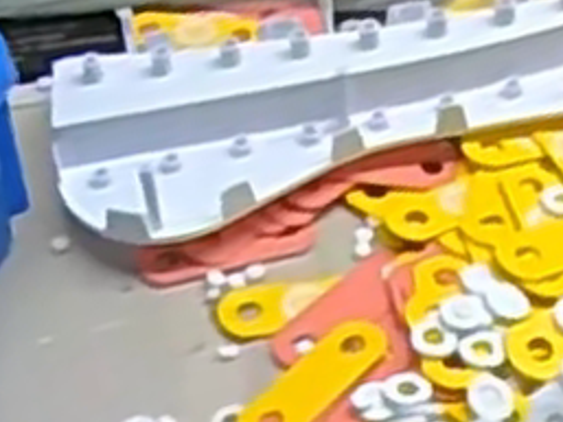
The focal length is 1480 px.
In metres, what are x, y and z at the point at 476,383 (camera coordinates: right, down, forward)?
(0.065, 0.058, 0.500)

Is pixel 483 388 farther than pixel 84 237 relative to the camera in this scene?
No

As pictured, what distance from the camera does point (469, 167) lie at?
58.2 centimetres

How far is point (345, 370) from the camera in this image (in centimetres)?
51.6

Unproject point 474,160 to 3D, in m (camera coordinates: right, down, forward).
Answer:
(0.075, -0.020, 0.580)

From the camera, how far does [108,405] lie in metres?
0.519

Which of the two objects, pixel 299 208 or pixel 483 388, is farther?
pixel 299 208

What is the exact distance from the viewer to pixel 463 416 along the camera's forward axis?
0.494m

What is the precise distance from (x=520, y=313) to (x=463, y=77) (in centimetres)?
12.4

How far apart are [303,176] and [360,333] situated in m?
0.072

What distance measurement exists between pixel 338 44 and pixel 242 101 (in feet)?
0.150

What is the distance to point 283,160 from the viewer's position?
57.1 cm

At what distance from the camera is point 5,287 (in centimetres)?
56.5

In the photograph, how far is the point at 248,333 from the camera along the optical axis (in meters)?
0.540

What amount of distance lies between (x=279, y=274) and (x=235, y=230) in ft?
0.085

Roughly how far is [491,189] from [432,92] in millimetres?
54

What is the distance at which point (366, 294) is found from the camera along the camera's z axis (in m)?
0.543

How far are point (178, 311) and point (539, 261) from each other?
0.436 feet

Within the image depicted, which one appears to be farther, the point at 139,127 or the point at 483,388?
the point at 139,127

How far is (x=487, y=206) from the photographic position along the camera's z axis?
560mm

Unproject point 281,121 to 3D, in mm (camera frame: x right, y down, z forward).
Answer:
(0, -35, 583)
